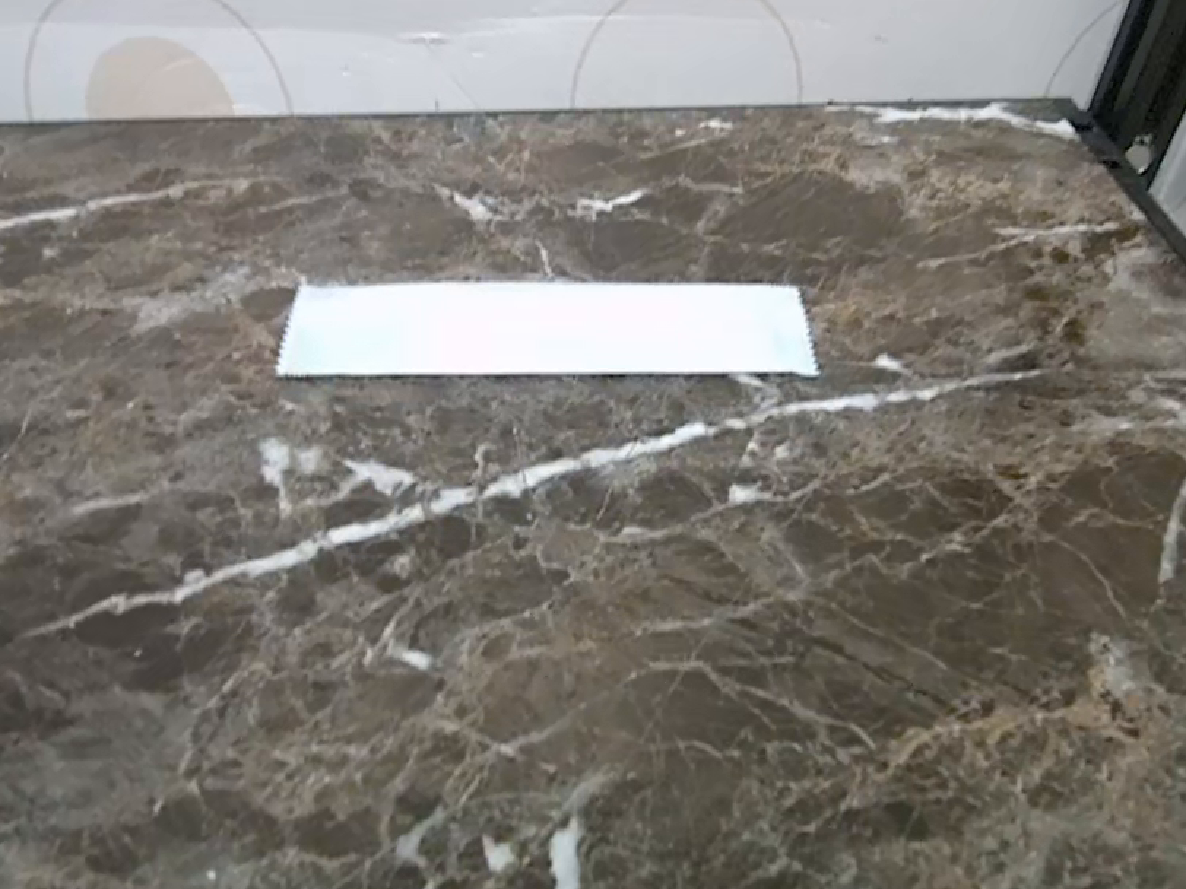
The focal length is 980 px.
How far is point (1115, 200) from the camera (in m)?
0.365
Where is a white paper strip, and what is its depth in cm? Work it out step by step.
Position in the image: (362, 329)
Edge pixels: (285, 329), (808, 329)
Apparent size = 808 - 285 = 523 px
True size ≈ 15.9 cm
Depth = focal length · true size / apparent size = 980 · 15.9 / 523 = 29.8 cm
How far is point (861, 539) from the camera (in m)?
0.254
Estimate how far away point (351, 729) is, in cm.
21.2
